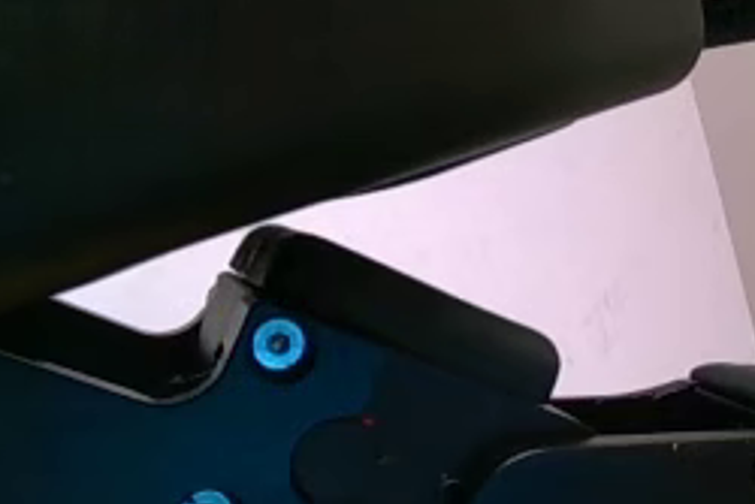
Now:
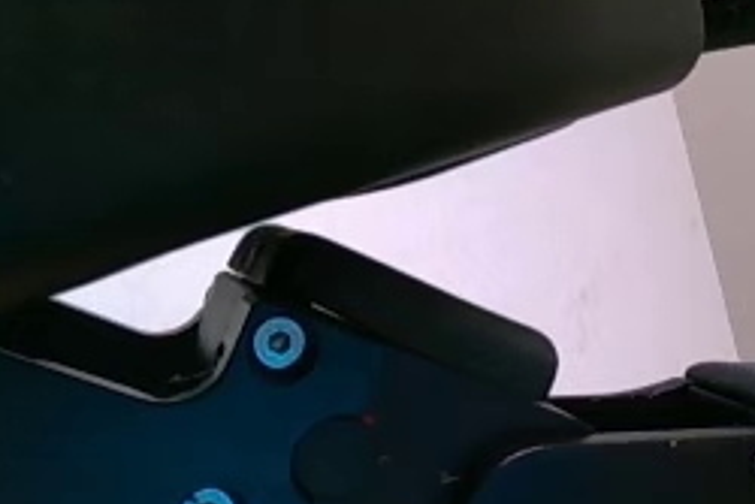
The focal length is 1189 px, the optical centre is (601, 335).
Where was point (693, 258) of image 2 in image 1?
[713, 261]
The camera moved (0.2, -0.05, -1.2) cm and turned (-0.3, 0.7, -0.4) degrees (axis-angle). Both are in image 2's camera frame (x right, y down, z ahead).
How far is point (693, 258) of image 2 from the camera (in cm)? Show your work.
Match in image 1: (713, 261)
Lens distortion: small
Corrected for the turn = (713, 261) rotated by (0.3, -0.7, 0.4) degrees = (699, 256)
Shift in x = 699 - 693 = 6 px, too small to triangulate
Depth by eye ~ 61.2 cm
